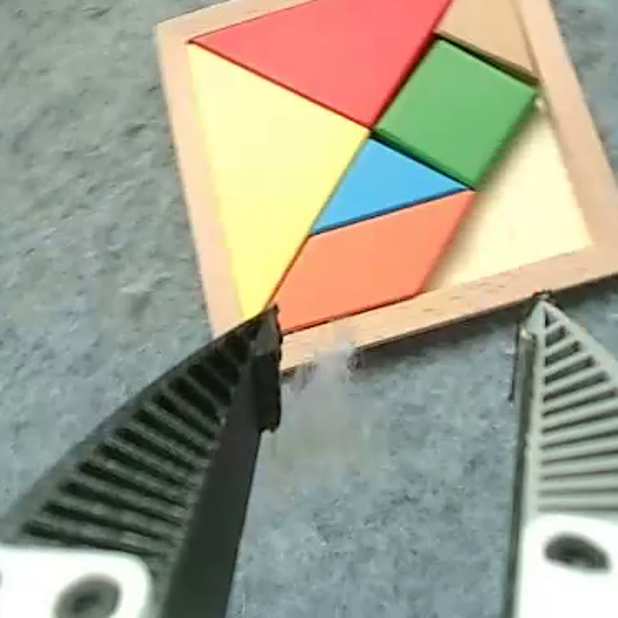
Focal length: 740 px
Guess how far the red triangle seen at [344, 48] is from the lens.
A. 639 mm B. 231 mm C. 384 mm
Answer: B.
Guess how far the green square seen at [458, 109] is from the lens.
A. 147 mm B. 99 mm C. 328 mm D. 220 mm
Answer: D.
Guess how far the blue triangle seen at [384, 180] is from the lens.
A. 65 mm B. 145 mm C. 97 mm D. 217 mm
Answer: D.
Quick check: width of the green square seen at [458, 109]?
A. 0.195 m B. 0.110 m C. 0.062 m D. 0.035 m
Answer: D.
